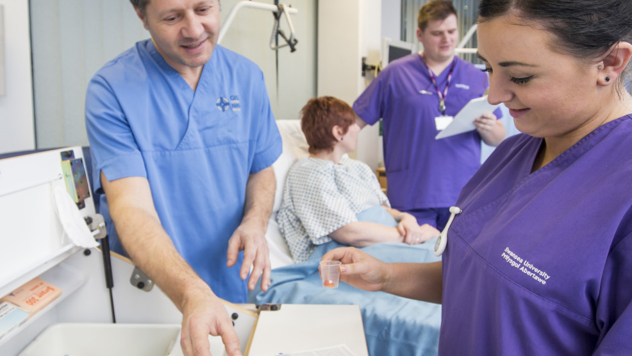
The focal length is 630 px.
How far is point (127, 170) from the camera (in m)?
1.392
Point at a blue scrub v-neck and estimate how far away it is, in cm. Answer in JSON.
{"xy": [185, 149], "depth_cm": 150.6}
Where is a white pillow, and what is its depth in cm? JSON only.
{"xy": [280, 172], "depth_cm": 243.5}
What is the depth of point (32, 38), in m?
2.453
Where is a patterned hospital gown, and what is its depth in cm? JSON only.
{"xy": [324, 201], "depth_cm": 216.4}
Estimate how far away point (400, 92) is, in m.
2.555
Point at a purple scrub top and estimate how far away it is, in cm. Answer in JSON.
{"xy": [418, 129], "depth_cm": 254.0}
